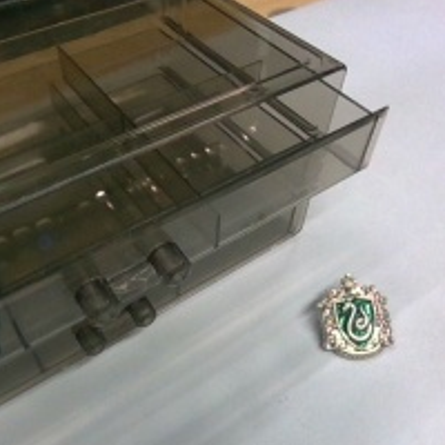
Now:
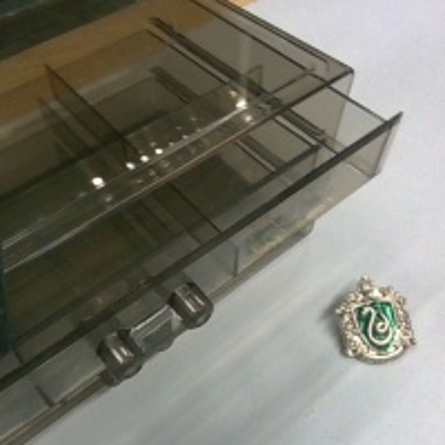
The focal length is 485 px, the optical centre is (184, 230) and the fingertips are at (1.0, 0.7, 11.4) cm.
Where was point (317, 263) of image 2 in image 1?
[304, 261]
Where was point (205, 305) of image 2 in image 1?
[183, 264]
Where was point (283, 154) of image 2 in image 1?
[273, 148]
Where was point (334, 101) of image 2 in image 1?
[327, 95]
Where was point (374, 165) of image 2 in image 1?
[360, 159]
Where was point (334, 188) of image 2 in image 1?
[319, 179]
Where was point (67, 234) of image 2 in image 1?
[52, 187]
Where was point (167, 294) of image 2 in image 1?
[147, 250]
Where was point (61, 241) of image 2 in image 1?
[49, 191]
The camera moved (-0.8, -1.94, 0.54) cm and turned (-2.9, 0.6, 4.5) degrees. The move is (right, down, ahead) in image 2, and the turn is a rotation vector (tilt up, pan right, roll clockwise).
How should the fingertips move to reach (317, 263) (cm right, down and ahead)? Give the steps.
In image 1: (304, 261)
Lens distortion: small
Without the rotation = (304, 261) rotated by (2.9, -0.6, -4.5) degrees = (300, 227)
Parallax in y = 227 − 263 = -36 px
Pixels from centre = 227 − 230 = -3 px
Depth = (focal length × move down − pixels from centre × move ahead) / parallax = (485 × (-1.94) − (-3) × 0.54) / (-36) = (-940.9 − (-1.62)) / (-36) = -939.28 / (-36) = 26.1 cm
Right of the camera = (x − centre x) × depth / focal length = (317 − 184) × 26.1 / 485 = 7.2 cm
Down from the camera = (y − centre y) × depth / focal length = (263 − 230) × 26.1 / 485 = 1.8 cm
From the fingertips = (right, down, depth) − fingertips = (7.2, 1.8, 26.1) − (1.0, 0.7, 11.4) = (6.2, 1.1, 14.7) cm
Between the fingers? no
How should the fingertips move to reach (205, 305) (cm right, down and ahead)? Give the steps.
In image 1: (183, 264)
Lens distortion: small
Without the rotation = (183, 264) rotated by (2.9, -0.6, -4.5) degrees = (180, 240)
Parallax in y = 240 − 305 = -65 px
Pixels from centre = 240 − 230 = 10 px
Depth = (focal length × move down − pixels from centre × move ahead) / parallax = (485 × (-1.94) − 10 × 0.54) / (-65) = (-940.9 − 5.4) / (-65) = -946.3 / (-65) = 14.6 cm
Right of the camera = (x − centre x) × depth / focal length = (205 − 184) × 14.6 / 485 = 0.6 cm
Down from the camera = (y − centre y) × depth / focal length = (305 − 230) × 14.6 / 485 = 2.3 cm
From the fingertips = (right, down, depth) − fingertips = (0.6, 2.3, 14.6) − (1.0, 0.7, 11.4) = (-0.4, 1.6, 3.2) cm
Between the fingers? no
